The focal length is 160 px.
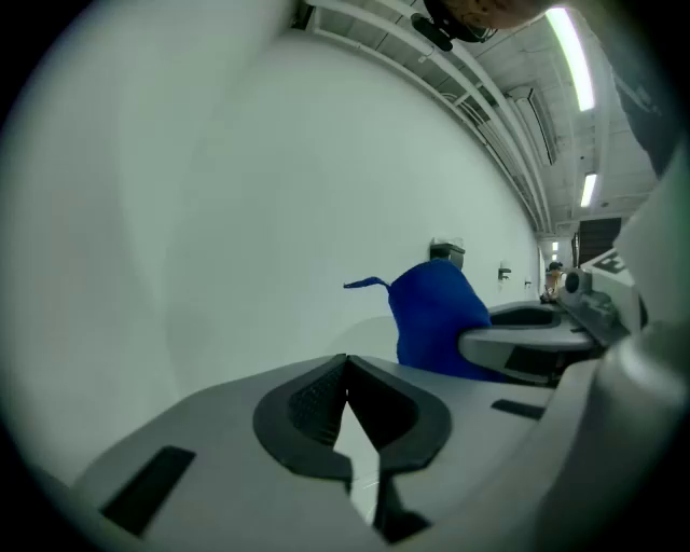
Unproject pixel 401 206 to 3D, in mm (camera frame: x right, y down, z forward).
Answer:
(254, -314, 679)

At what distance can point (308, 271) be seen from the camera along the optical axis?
0.528 m

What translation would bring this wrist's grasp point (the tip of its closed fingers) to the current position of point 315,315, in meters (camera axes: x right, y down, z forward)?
(-0.110, 0.082, 0.433)

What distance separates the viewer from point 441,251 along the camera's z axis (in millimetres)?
721

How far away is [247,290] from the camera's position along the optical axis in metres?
0.450

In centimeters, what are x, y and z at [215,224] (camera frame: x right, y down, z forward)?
(-38.9, -15.4, 39.9)

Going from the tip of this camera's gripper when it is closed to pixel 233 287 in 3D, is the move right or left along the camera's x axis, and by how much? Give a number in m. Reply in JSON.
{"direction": "left", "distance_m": 0.343}

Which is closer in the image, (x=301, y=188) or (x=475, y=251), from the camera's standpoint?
(x=301, y=188)

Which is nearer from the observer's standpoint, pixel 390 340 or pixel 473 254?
pixel 390 340

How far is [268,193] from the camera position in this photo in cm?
46.0

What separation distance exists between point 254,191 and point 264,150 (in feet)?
0.523

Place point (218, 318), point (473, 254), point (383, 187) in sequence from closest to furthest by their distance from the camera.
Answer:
point (218, 318) → point (383, 187) → point (473, 254)

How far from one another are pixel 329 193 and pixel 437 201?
2.055ft

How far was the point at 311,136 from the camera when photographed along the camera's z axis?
49.6cm

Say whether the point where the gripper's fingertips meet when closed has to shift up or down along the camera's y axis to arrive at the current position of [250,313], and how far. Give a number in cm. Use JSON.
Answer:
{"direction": "down", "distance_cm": 6.2}

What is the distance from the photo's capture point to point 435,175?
0.779 meters

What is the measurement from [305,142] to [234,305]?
61.4cm

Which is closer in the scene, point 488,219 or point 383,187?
point 383,187

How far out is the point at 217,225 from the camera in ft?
1.319

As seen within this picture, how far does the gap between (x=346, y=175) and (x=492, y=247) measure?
1411 mm

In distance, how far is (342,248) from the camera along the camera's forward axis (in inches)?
22.58

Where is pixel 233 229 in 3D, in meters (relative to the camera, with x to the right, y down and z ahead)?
(-0.336, -0.141, 0.424)

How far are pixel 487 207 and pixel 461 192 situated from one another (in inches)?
19.24

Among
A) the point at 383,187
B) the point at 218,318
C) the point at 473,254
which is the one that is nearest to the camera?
the point at 218,318

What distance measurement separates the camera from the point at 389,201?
0.652 metres

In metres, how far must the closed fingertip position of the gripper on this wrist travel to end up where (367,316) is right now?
0.535

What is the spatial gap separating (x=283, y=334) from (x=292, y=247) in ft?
0.944
